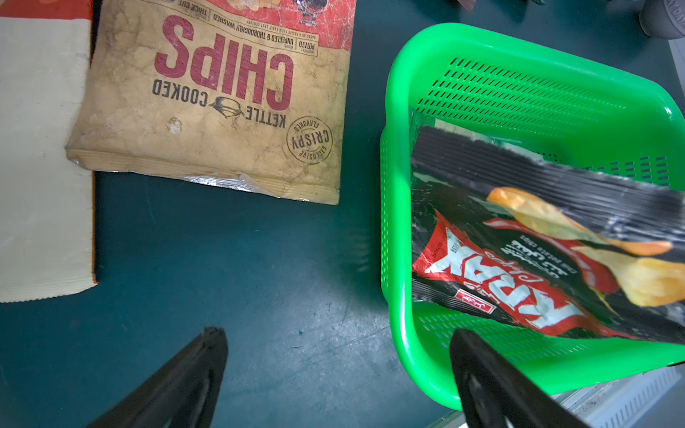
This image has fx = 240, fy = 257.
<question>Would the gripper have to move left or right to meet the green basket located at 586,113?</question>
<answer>Right.</answer>
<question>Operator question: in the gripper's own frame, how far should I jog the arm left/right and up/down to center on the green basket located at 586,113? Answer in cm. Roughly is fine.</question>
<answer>26 centimeters right; 6 centimeters up.</answer>
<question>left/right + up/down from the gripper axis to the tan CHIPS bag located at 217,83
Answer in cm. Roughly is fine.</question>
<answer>11 centimeters left; 8 centimeters up.</answer>
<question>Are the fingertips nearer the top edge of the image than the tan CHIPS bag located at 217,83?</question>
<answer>No.</answer>
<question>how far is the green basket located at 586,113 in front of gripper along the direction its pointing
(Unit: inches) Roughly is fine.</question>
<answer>Approximately 8 inches.</answer>
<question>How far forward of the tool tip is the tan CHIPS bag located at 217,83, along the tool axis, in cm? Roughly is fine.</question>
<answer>Approximately 17 centimeters.</answer>
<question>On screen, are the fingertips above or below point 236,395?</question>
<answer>Above.</answer>
